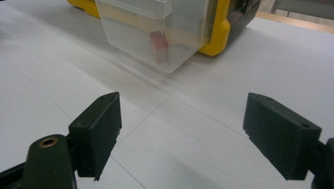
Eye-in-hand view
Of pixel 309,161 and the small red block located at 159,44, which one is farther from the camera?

the small red block located at 159,44

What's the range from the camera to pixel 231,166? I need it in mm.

147 millimeters

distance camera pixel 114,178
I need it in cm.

14.0 centimeters

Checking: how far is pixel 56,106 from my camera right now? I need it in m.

0.195 meters

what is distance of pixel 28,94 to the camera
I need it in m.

0.208 meters

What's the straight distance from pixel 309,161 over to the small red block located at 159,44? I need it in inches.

5.8 inches

